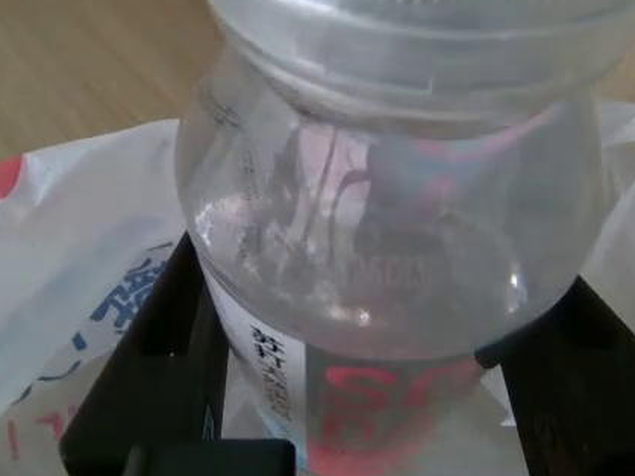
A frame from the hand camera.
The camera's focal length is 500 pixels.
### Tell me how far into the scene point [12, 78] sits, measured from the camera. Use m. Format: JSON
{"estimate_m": 0.285}

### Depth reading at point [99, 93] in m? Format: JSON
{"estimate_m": 0.285}

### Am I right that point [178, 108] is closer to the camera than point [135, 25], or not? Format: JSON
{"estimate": true}

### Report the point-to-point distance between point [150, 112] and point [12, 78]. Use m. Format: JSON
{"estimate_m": 0.088}

